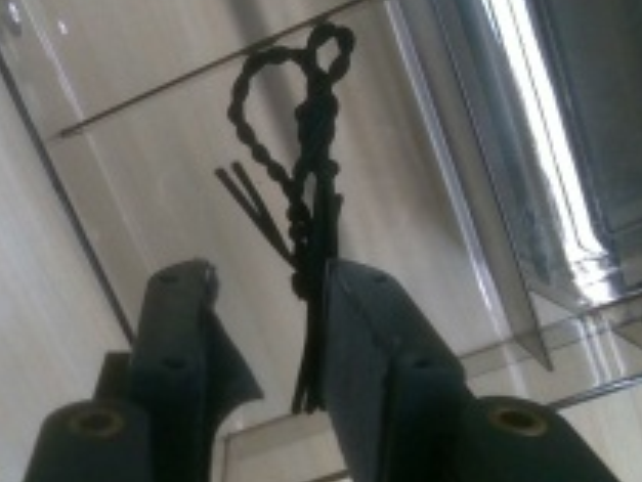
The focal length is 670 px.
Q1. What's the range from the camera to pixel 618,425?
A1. 23.9 centimeters.

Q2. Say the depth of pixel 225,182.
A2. 19.9 centimeters.

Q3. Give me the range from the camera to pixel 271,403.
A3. 21.8 centimeters.

